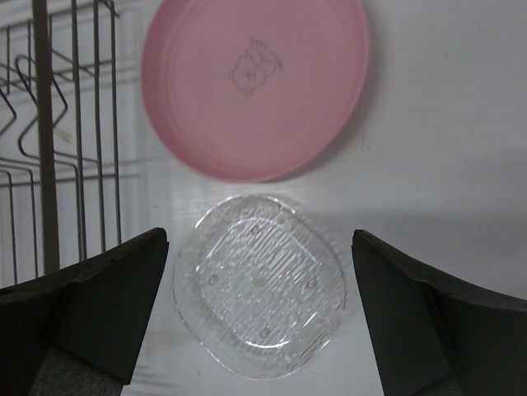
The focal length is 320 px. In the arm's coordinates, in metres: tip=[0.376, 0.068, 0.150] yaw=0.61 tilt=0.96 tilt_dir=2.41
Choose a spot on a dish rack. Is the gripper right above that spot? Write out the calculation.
Dish rack: pixel (70, 124)
Spot straight below the gripper: (312, 226)
Offset right in the image: about -0.263 m
Offset up in the image: about 0.107 m
Image right, in the arm's axes = (cos(yaw), sin(yaw)) = (cos(0.61), sin(0.61)) = (0.820, 0.573)
Image up, in the arm's axes = (-sin(yaw), cos(yaw)) = (-0.573, 0.820)
Move = offset right * image right + offset up * image up = -0.263 * (0.820, 0.573) + 0.107 * (-0.573, 0.820) = (-0.277, -0.063) m
Target = tip + move = (0.376, 0.068) + (-0.277, -0.063) = (0.099, 0.005) m
Length of the move = sqrt((-0.277)^2 + (-0.063)^2) = 0.284 m
Lined up (within 0.02 m)? 0.284 >= 0.02, so no
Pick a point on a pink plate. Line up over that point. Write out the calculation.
Pink plate: pixel (251, 82)
Spot straight below the gripper: (312, 226)
Offset right in the image: about -0.053 m
Offset up in the image: about 0.127 m
Image right, in the arm's axes = (cos(yaw), sin(yaw)) = (cos(0.61), sin(0.61)) = (0.820, 0.573)
Image up, in the arm's axes = (-sin(yaw), cos(yaw)) = (-0.573, 0.820)
Move = offset right * image right + offset up * image up = -0.053 * (0.820, 0.573) + 0.127 * (-0.573, 0.820) = (-0.116, 0.074) m
Target = tip + move = (0.376, 0.068) + (-0.116, 0.074) = (0.260, 0.142) m
Length of the move = sqrt((-0.116)^2 + 0.074^2) = 0.138 m
Lined up before the move (within 0.02 m)? 0.138 >= 0.02, so no
